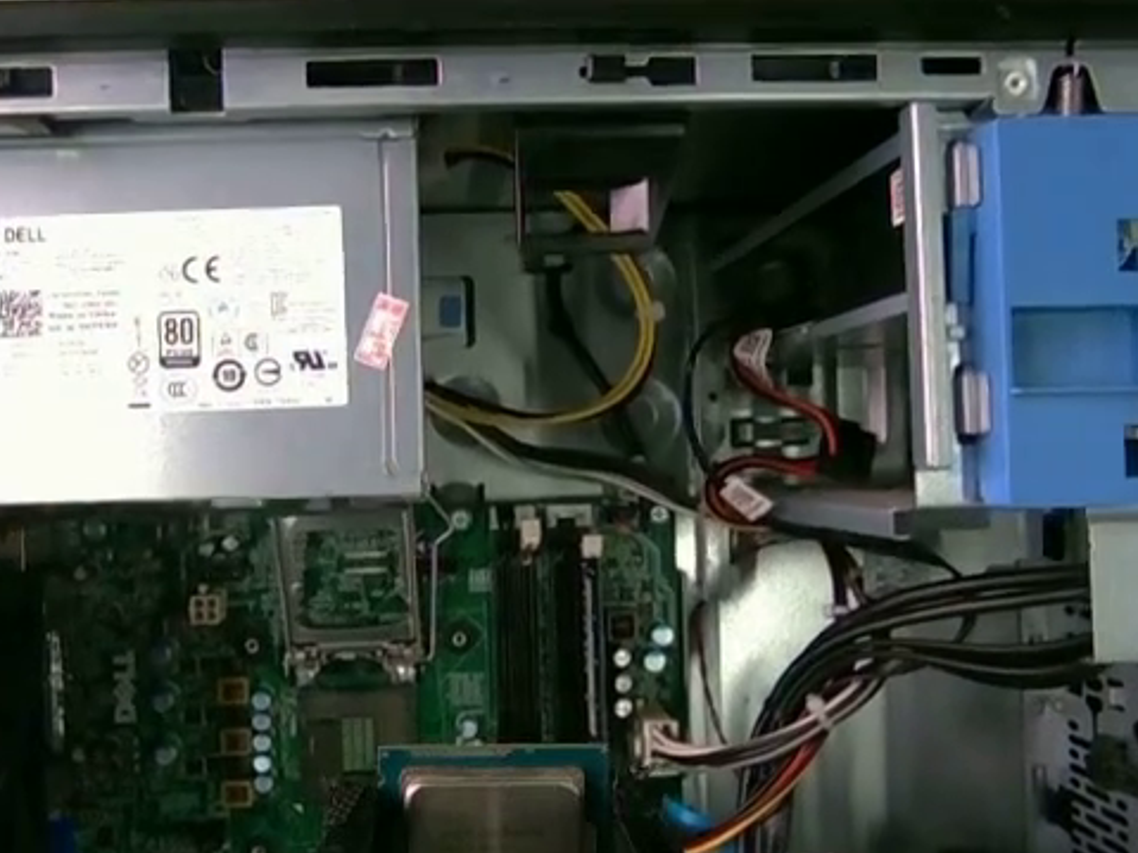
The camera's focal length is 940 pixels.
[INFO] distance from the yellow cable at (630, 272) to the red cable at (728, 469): 78 mm.
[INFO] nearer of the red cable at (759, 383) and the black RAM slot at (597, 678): The red cable.
